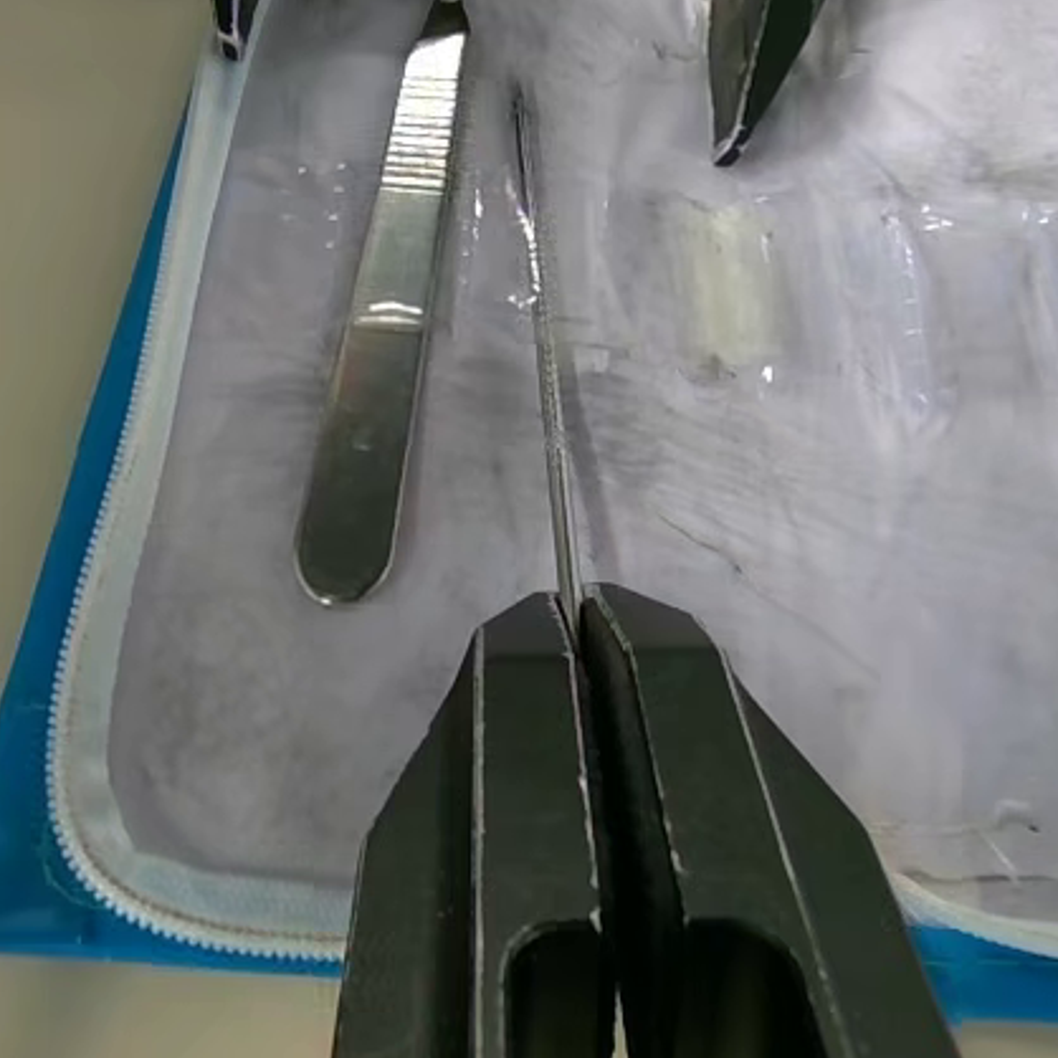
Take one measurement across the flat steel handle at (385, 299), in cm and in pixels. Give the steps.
Physical size ≈ 1.1 cm
Endpoints: (351, 293), (431, 308)
Apparent size = √((431 - 351)² + (308 - 293)²) = 81 px
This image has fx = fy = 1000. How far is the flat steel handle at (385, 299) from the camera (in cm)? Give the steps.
Depth = focal length × physical size / apparent size = 1000 × 1.1 / 81 = 13.6 cm
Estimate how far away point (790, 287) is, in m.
0.14
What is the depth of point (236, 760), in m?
0.11
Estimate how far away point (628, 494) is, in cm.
12.6
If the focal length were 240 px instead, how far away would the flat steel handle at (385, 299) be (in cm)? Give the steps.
Depth = focal length × physical size / apparent size = 240 × 1.1 / 81 = 3.3 cm
